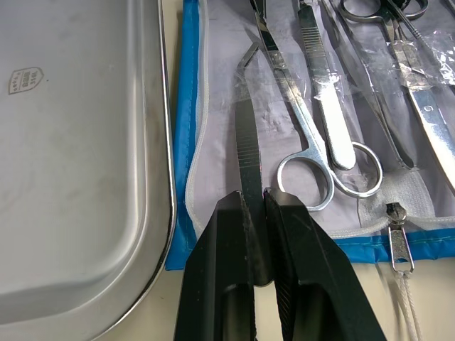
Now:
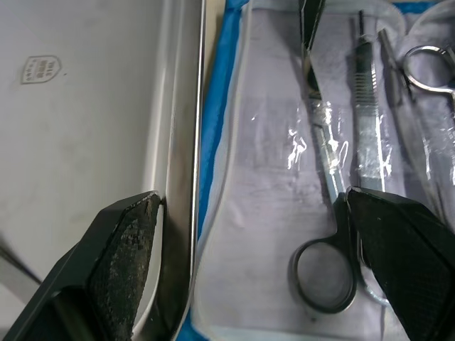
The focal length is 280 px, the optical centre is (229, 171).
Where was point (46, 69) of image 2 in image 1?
[30, 79]
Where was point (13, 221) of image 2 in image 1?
[17, 206]
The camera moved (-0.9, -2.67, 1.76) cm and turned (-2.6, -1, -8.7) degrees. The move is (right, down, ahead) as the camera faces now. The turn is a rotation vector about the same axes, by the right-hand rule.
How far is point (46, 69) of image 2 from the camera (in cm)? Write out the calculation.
In image 1: (30, 79)
Lens distortion: too large to triangulate
Estimated depth ~ 15.4 cm
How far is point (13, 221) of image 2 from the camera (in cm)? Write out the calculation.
In image 1: (17, 206)
Lens distortion: too large to triangulate
Estimated depth ~ 12.1 cm
